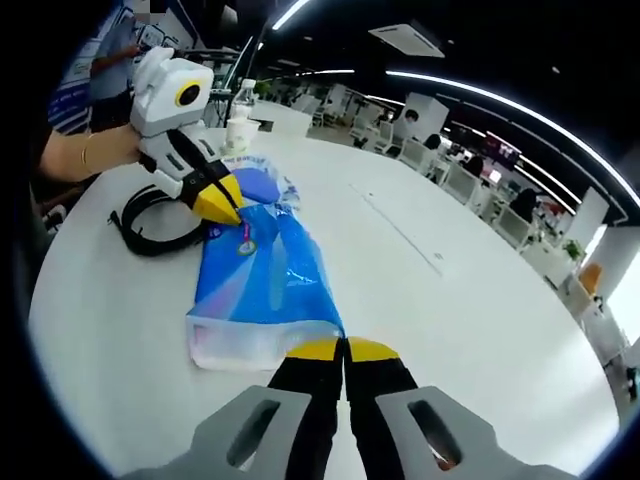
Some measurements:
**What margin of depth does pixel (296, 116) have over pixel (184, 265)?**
1814 mm

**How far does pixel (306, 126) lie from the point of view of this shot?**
2055 mm

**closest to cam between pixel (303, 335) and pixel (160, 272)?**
pixel (303, 335)

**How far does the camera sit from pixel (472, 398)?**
136 mm

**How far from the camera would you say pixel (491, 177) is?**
2657 mm

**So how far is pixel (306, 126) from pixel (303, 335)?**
2376 mm

